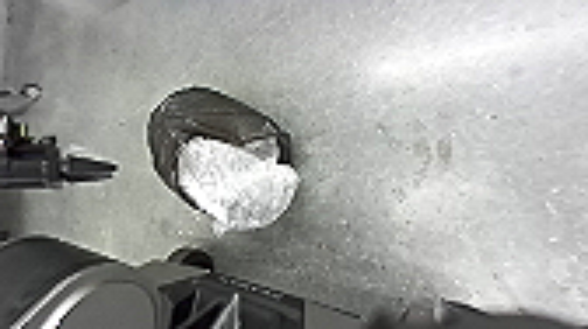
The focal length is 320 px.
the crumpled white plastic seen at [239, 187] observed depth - 584 mm
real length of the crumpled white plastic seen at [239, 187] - 224 mm
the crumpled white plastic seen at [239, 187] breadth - 155 mm
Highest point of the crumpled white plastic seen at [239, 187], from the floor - 245 mm
